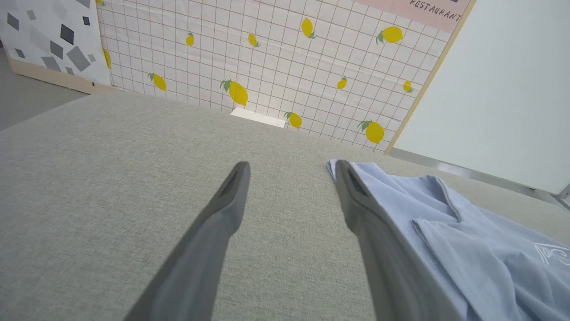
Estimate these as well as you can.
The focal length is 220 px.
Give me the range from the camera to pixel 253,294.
About 6.3 inches.
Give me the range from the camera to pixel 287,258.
About 7.5 inches.
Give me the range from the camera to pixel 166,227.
About 7.4 inches.
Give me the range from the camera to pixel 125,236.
About 6.8 inches.
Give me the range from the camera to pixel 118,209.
About 7.5 inches.
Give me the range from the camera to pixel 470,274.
About 8.2 inches.
